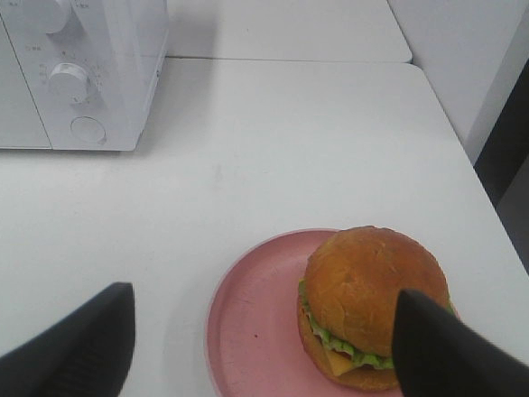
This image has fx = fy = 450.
**In this image, how far are the gripper's fingertips from the round button located at (88, 130)? Use cm. Roughly is fine.**
The gap is 43 centimetres.

**What is the distance that the fingertips are from the pink plate located at (271, 388)? Use cm. Roughly is fine.**
Distance is 25 centimetres.

**Advance the TCP 28 centimetres along its approach direction: would it remain short of the burger located at (357, 274)?**
no

**Sideways adjustment for the burger located at (357, 274)? Use cm. Roughly is fine.**
Just about 6 centimetres to the right.

